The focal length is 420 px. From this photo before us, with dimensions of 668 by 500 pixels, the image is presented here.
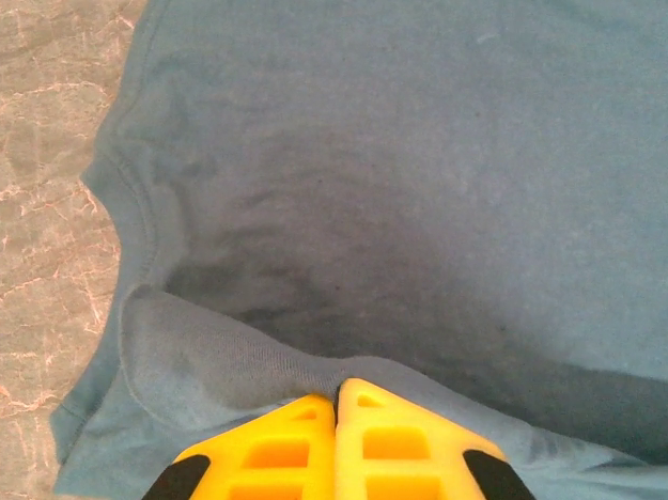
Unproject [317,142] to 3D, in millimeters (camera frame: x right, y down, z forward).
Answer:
(-9, -60, 233)

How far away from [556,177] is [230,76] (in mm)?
187

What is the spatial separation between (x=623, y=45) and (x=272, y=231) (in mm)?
208

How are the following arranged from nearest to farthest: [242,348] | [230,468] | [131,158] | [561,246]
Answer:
1. [230,468]
2. [242,348]
3. [561,246]
4. [131,158]

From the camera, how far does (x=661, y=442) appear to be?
0.710 ft

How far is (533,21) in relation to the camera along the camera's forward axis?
22.0 centimetres

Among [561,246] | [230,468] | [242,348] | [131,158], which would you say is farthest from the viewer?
[131,158]

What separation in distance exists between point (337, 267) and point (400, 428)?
0.532 ft

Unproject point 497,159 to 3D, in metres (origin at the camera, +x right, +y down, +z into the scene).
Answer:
(0.087, -0.048, 0.222)

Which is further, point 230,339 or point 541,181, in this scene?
point 541,181

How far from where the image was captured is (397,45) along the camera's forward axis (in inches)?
9.01

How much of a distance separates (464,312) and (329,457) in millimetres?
178

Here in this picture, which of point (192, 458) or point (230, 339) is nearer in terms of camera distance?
point (192, 458)

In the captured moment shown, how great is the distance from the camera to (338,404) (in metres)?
0.08

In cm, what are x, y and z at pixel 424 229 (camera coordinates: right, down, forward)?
(4.9, -1.1, 22.7)

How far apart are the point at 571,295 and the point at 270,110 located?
19.1 centimetres

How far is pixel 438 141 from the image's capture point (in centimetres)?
22.6

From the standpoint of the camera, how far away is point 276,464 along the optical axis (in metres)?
0.07

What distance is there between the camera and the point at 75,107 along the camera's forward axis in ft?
0.83

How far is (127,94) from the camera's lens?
0.25 m

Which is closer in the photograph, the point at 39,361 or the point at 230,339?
the point at 230,339

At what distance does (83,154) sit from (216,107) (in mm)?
89

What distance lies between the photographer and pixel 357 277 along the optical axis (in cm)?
23.1
